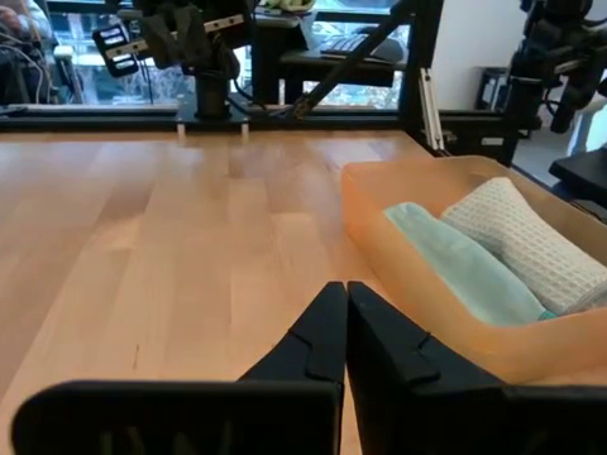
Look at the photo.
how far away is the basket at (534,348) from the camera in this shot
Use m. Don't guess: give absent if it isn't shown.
approximately 0.258m
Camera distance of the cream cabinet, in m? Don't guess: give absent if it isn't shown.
absent
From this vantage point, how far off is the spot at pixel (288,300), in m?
approximately 0.348m
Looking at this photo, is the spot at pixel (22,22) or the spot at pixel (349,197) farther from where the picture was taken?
the spot at pixel (22,22)
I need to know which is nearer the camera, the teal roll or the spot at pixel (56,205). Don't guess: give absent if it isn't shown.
the teal roll
